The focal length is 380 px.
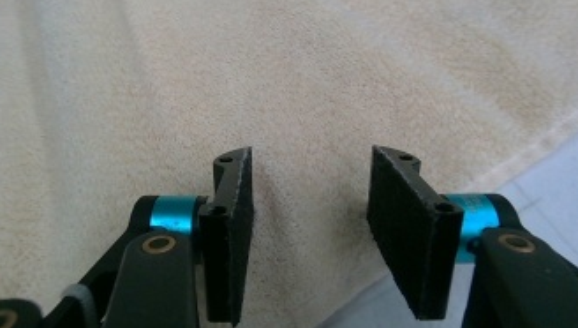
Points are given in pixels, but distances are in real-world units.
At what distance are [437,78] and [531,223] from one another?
5.5cm

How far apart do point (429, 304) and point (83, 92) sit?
14.2cm

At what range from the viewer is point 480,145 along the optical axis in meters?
0.124

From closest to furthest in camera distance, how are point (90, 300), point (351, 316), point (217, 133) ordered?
point (90, 300)
point (351, 316)
point (217, 133)

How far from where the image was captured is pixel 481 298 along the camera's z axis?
2.65 inches

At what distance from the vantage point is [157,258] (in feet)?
0.211

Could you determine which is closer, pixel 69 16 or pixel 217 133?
pixel 217 133

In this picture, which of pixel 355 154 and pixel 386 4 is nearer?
pixel 355 154

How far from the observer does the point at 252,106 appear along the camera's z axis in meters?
0.141

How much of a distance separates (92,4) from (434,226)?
167mm

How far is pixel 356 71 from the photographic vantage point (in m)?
0.140

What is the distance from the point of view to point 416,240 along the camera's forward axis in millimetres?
74

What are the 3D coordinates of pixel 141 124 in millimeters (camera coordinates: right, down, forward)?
(-55, -15, 141)

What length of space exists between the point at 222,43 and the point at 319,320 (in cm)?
10.9

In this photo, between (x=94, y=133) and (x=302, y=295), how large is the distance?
96mm

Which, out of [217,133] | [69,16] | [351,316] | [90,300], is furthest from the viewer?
[69,16]

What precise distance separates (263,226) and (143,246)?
0.042 meters

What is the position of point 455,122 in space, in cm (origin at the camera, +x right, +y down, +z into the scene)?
(5.4, -1.4, 12.8)

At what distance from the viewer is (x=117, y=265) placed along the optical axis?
69 mm

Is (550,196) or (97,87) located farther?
(97,87)

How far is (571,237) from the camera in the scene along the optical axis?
0.366 ft

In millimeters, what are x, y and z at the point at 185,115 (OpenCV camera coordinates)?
(-39, -18, 143)

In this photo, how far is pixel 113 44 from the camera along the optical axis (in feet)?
0.513
